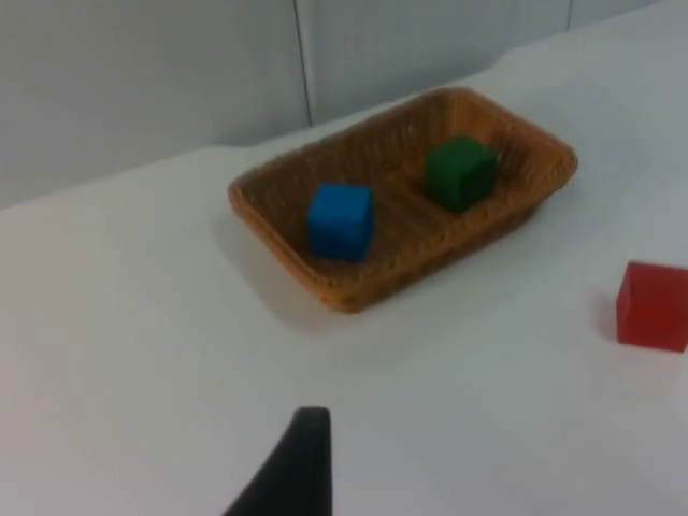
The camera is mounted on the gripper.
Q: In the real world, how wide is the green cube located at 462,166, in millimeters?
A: 67 millimeters
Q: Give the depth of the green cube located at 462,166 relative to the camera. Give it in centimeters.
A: 61.8 centimeters
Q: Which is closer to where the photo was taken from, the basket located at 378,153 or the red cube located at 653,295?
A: the red cube
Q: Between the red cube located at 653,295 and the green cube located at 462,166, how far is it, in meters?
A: 0.204 meters
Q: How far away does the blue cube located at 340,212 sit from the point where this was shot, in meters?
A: 0.580 meters
